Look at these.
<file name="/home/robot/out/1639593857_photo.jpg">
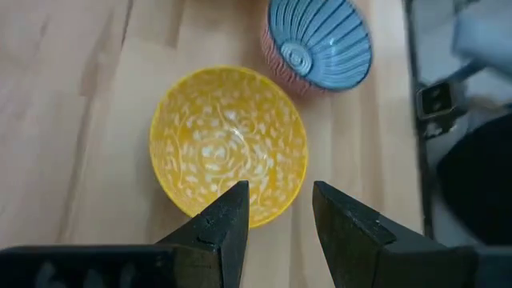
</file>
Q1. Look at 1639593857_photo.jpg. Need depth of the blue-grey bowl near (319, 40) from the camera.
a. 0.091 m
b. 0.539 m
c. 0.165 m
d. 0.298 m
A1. d. 0.298 m

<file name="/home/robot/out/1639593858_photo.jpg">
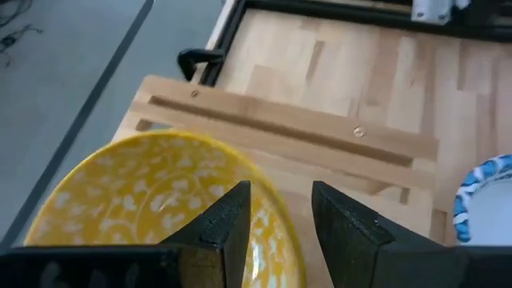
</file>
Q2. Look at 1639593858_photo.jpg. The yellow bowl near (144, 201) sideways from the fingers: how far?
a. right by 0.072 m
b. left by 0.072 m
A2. b. left by 0.072 m

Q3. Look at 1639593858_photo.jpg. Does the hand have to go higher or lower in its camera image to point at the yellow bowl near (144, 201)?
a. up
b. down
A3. b. down

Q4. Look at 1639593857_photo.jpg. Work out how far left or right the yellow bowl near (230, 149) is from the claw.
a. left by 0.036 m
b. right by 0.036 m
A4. a. left by 0.036 m

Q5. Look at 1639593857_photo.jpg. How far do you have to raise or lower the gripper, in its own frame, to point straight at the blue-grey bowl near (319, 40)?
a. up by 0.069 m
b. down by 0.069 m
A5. a. up by 0.069 m

